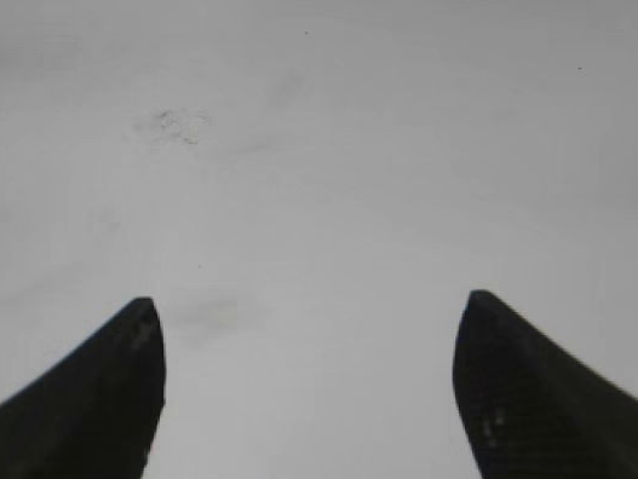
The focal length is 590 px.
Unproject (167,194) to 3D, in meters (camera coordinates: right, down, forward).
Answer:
(-0.112, -0.034, 0.439)

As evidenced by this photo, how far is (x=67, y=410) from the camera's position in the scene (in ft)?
0.26

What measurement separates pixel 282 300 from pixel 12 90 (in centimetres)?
32.5

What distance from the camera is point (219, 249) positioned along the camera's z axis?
40.8 centimetres

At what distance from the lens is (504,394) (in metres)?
0.10

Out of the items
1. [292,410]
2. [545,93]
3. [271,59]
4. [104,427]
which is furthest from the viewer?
[271,59]

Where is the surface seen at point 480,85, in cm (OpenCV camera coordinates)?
(13.4, -12.8, 49.2)

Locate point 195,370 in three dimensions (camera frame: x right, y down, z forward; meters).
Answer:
(-0.074, 0.078, 0.358)

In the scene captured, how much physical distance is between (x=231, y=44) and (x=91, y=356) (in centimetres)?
49.0

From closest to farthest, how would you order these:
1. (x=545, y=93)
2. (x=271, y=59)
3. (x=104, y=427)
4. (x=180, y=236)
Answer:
1. (x=104, y=427)
2. (x=180, y=236)
3. (x=545, y=93)
4. (x=271, y=59)

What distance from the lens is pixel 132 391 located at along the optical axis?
100 mm

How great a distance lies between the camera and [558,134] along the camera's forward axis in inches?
17.90

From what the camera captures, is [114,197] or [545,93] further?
[545,93]

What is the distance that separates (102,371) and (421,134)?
40.3 cm

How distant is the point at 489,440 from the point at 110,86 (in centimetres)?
48.8

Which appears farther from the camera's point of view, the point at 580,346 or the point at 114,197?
the point at 114,197

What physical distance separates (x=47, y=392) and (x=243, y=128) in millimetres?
409

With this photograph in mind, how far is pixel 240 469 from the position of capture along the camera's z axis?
0.33 m

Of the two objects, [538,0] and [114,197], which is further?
[538,0]

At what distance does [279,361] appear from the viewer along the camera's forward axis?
0.36 meters

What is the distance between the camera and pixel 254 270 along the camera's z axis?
0.40 meters

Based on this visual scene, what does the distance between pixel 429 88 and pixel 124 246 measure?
0.27 m

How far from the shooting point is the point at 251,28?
551mm
